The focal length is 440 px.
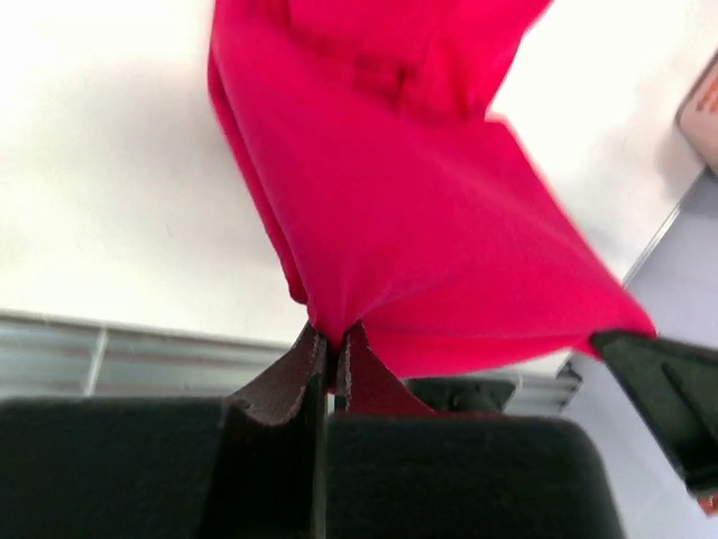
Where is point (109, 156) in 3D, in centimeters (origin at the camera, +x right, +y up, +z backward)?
(-14.0, 6.5, -24.5)

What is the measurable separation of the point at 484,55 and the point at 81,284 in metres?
0.311

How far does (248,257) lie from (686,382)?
27.4 centimetres

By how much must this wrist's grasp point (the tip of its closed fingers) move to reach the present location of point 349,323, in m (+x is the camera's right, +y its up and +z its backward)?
(0.004, 0.002, 0.017)

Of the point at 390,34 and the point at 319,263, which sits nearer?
the point at 319,263

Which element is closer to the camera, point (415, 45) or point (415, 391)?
point (415, 45)

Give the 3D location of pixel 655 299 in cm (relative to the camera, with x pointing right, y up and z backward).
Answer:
(44.9, -4.0, -65.4)

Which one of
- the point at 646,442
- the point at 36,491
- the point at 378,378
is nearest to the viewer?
the point at 36,491

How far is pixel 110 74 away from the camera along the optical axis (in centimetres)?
22.7

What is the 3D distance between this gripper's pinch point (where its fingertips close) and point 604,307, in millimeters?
159

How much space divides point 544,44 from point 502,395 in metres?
0.425

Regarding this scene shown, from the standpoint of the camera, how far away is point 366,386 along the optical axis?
85 millimetres

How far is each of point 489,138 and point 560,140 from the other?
0.479 feet

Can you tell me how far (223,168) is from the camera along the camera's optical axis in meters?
0.279

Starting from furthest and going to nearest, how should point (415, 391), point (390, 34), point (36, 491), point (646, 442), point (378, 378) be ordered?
point (646, 442), point (415, 391), point (390, 34), point (378, 378), point (36, 491)

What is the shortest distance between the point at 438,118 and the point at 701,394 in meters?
0.223

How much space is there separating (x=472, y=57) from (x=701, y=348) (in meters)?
0.228

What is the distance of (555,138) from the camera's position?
410 millimetres

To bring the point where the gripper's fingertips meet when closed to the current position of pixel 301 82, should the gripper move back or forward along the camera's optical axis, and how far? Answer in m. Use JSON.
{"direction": "forward", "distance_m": 0.084}

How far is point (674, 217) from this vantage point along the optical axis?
605 millimetres

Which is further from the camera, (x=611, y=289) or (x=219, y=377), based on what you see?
(x=219, y=377)

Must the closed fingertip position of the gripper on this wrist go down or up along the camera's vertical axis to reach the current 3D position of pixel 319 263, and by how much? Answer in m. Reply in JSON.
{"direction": "up", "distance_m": 0.021}

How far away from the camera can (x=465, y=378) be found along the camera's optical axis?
0.535 m

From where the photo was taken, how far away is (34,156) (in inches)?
9.01

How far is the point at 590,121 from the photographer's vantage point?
0.422 metres

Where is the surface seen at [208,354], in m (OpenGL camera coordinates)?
(-0.117, -0.064, -0.344)

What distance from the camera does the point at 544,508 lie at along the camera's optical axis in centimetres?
2.9
